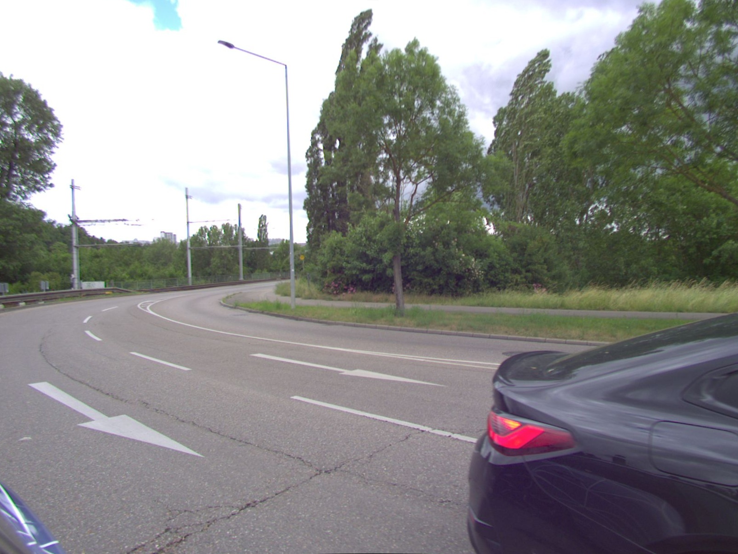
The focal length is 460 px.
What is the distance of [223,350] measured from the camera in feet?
35.9

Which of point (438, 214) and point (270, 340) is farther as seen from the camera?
point (438, 214)

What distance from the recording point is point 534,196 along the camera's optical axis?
142 feet

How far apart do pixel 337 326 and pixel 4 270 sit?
168 ft

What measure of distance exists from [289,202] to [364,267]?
586 cm

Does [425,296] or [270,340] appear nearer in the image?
[270,340]

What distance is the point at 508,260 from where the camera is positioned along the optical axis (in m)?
25.8

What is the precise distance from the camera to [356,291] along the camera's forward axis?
27.9 m

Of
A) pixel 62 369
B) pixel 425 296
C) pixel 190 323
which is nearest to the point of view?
pixel 62 369

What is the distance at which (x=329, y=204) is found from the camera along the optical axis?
2007 inches

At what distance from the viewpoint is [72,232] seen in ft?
152

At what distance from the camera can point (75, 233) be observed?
4651cm

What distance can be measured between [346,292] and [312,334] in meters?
14.6

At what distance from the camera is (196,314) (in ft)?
74.5

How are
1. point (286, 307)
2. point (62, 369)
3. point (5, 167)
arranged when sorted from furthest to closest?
point (5, 167), point (286, 307), point (62, 369)

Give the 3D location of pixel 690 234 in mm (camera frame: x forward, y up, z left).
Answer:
(35793, 3261, -25330)

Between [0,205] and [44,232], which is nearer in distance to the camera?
[0,205]

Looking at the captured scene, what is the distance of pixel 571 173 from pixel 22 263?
57.7 m

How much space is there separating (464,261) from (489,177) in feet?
27.0

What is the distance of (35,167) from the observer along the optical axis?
177 feet

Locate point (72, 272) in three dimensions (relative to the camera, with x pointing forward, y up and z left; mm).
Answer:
(53824, 471, 34261)

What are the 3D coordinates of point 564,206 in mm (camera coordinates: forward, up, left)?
(37781, 5630, -16176)

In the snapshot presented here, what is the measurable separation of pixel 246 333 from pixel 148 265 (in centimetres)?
6297
